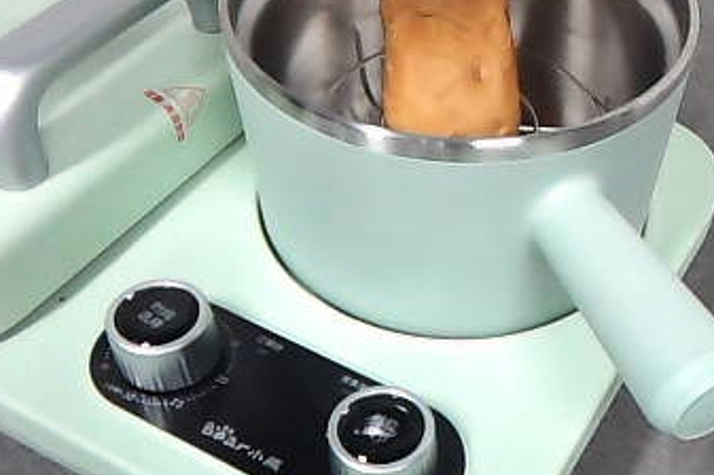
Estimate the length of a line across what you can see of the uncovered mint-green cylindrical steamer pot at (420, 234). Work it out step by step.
Physical span ≈ 14.1 cm
Edges: (261, 211), (663, 151)
Span in the image = √((663 − 261)² + (211 − 151)²) = 406 px
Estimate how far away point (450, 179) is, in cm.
28.0
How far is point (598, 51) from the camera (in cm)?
35.6
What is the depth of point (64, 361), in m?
0.322
